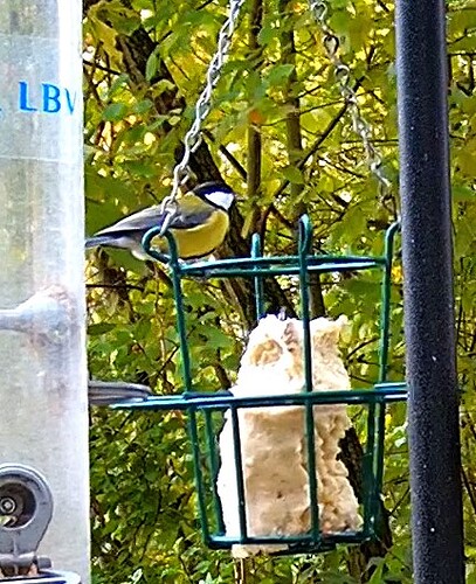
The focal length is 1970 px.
the great tit bird located at 184,224 breadth: 0.2 ft
